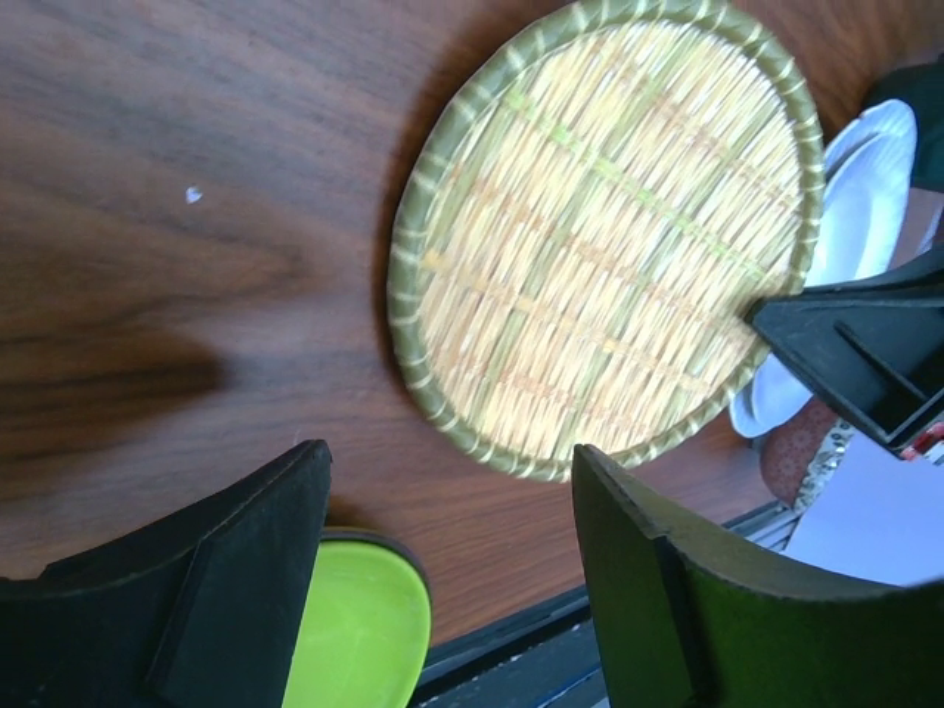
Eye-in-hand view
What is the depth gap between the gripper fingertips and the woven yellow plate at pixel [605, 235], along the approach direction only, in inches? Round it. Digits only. 3
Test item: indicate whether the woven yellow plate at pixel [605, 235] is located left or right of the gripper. right
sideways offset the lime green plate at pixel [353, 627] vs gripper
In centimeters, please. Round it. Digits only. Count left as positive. 4
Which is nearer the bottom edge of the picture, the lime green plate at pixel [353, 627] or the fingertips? the lime green plate at pixel [353, 627]
